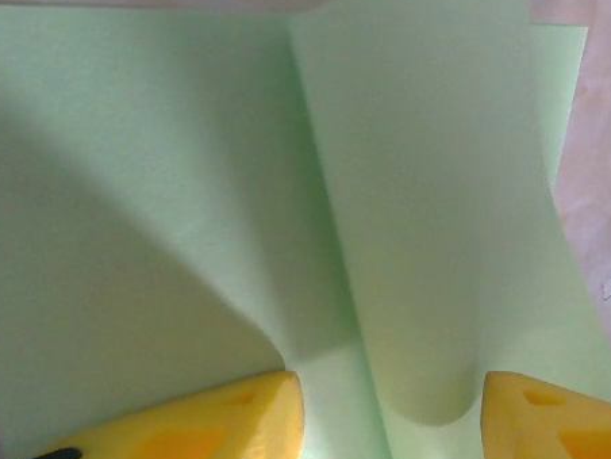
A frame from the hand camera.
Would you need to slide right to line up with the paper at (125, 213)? No
